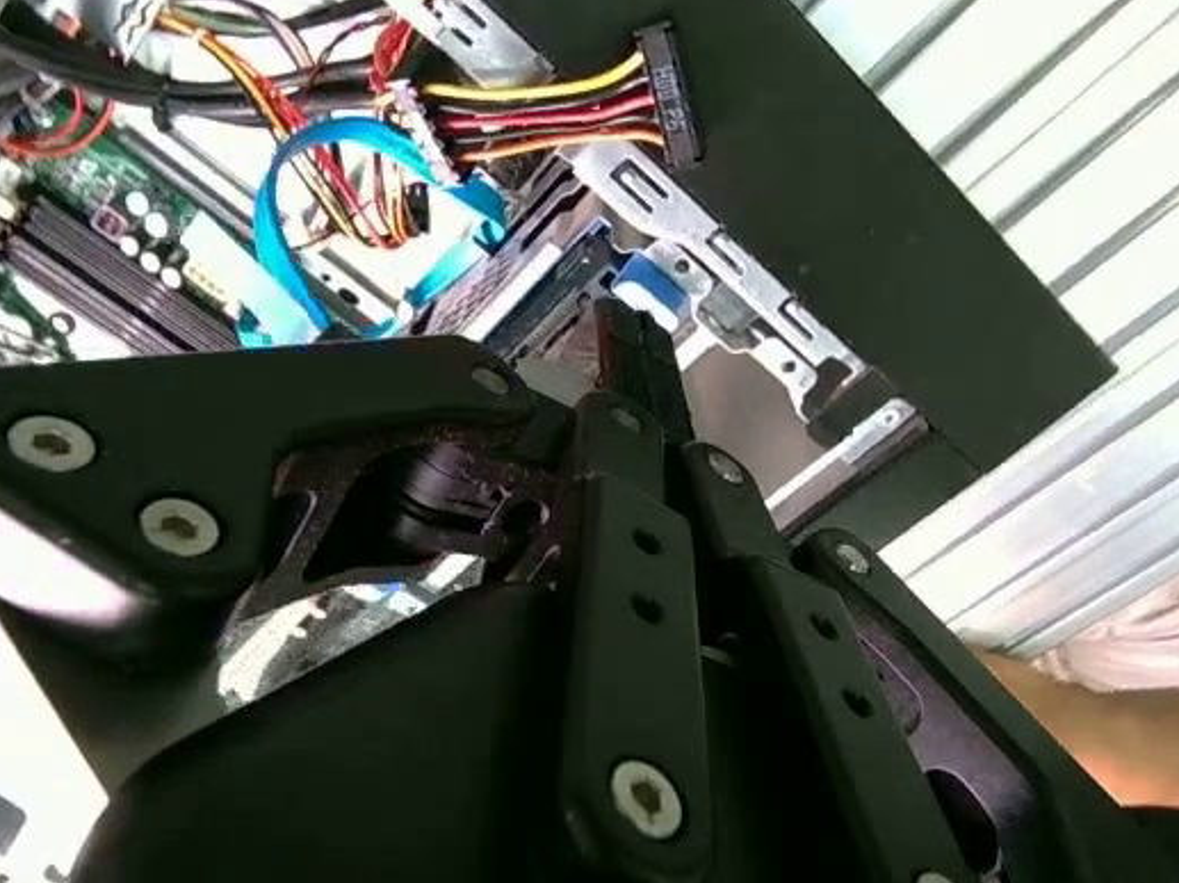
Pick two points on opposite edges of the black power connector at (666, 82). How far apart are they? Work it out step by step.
Real size ≈ 2.4 cm
Opposite edges: (651, 25), (688, 166)
Apparent size = √((688 − 651)² + (166 − 25)²) = 146 px
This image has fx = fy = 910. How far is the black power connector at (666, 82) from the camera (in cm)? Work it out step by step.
Depth = focal length × real size ÷ apparent size = 910 × 2.4 ÷ 146 = 15.0 cm
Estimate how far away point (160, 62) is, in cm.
31.2
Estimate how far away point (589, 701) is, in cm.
7.0
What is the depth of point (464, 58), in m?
0.167
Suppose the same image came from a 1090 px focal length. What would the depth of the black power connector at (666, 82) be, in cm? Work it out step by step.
Depth = focal length × real size ÷ apparent size = 1090 × 2.4 ÷ 146 = 17.9 cm
